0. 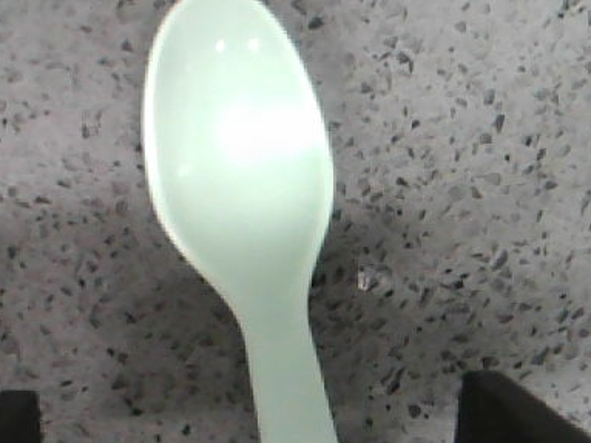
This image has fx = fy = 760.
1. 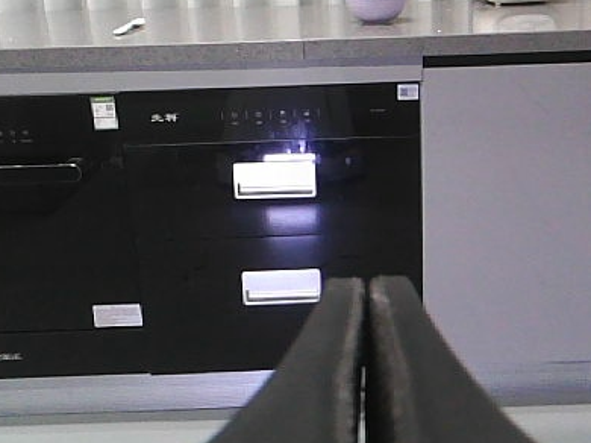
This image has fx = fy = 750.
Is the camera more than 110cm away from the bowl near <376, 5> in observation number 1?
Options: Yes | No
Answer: Yes
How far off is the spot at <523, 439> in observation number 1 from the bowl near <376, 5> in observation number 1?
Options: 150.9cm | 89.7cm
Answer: 150.9cm
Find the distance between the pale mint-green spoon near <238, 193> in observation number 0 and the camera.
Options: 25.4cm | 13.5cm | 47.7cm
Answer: 13.5cm
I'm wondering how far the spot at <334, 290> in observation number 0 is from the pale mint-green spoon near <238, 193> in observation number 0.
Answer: 3.0cm
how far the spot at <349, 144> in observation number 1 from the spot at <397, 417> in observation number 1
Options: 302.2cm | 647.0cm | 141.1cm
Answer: 141.1cm
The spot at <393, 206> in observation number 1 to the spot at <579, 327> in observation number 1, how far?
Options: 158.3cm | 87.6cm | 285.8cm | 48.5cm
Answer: 48.5cm
